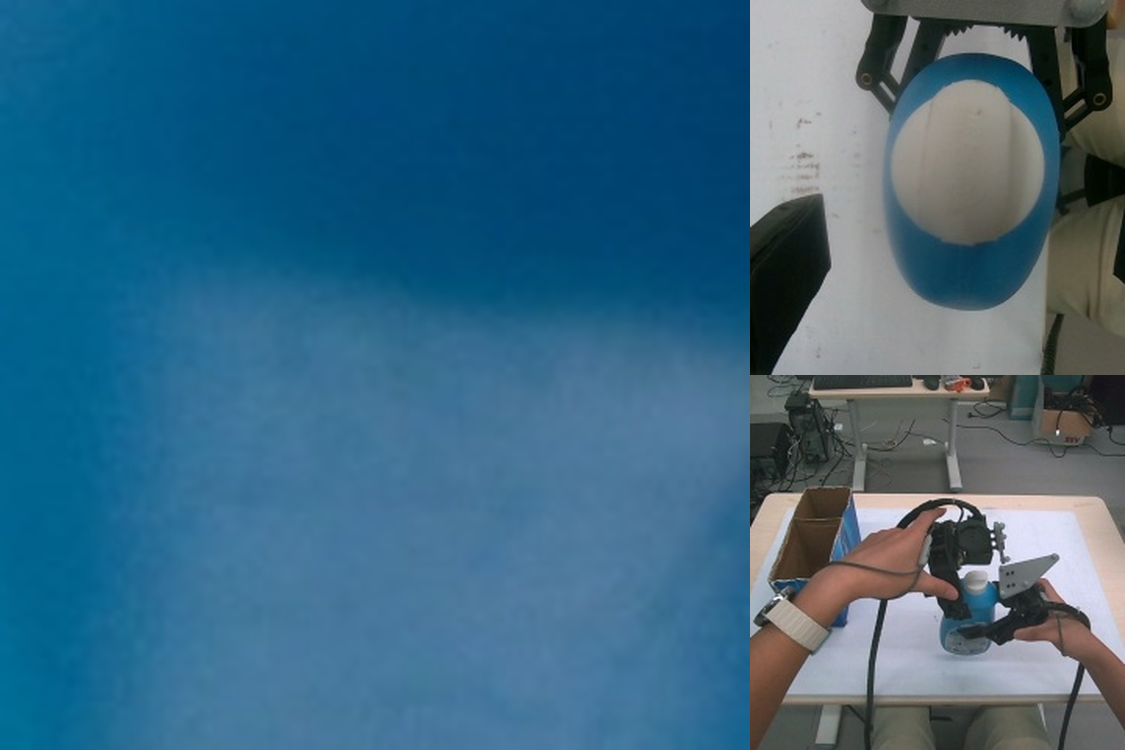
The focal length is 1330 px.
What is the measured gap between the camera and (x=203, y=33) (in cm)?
3.7

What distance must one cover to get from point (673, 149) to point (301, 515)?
1.7cm

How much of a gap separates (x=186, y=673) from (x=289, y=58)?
0.082ft

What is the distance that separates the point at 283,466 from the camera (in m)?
0.045

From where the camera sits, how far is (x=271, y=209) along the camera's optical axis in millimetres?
40

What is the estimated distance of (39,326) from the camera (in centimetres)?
4.2

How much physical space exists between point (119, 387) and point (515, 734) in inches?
0.86

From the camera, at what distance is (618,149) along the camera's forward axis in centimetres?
4.0

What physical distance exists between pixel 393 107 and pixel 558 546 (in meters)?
0.017

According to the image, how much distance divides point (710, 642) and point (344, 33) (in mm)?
27

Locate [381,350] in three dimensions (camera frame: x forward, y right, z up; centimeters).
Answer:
(4.3, 0.0, 0.1)

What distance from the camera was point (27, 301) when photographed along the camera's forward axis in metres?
0.042

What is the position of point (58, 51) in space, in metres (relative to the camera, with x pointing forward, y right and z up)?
(0.037, -0.009, 0.009)

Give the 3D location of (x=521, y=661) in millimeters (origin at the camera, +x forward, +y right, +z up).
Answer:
(51, 5, -11)

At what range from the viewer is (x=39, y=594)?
0.049 m

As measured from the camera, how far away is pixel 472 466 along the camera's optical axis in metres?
0.045

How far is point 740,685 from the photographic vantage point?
0.053 meters
